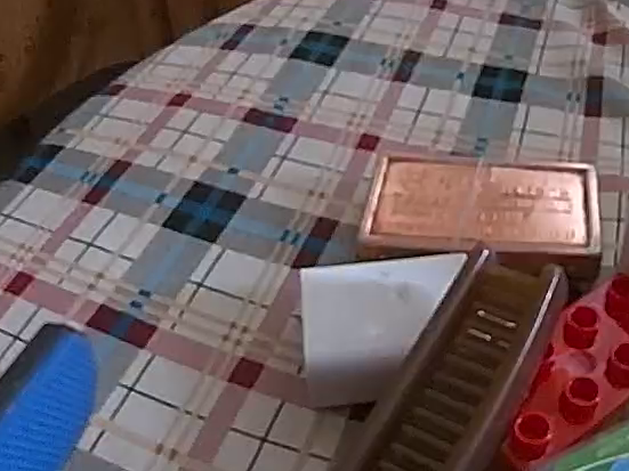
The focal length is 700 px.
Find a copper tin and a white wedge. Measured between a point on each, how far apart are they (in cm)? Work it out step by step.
Copper tin: pixel (483, 208), depth ≈ 21.0 cm
White wedge: pixel (375, 322), depth ≈ 17.2 cm
Offset in the image plane ≈ 4.1 cm
Depth offset = 21.0 − 17.2 = 3.8 cm
Straight-line distance = √(offset in the image plane² + depth offset²) = √(4.1² + 3.8²) = 5.6 cm
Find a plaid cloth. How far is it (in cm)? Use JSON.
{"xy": [198, 151], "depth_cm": 25.5}
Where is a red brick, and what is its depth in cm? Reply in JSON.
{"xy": [597, 367], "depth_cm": 15.9}
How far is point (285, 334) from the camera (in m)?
0.193
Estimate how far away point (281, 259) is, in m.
0.216
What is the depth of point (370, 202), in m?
0.217
